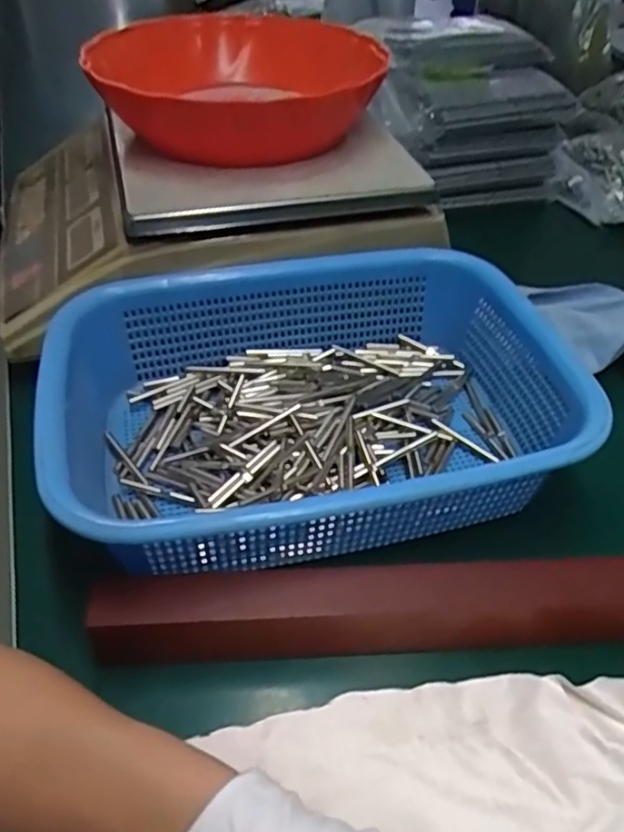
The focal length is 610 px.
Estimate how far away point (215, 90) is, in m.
0.434
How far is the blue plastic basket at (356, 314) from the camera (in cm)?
35.8
